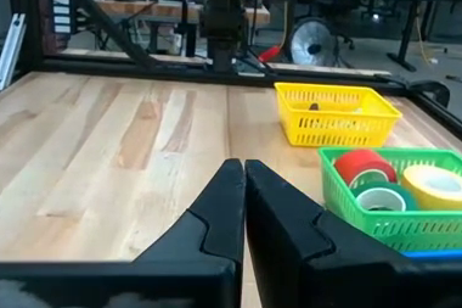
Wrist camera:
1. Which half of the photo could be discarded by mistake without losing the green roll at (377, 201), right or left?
left
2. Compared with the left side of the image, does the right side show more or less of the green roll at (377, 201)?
more
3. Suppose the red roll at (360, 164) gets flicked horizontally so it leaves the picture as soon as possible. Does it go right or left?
right
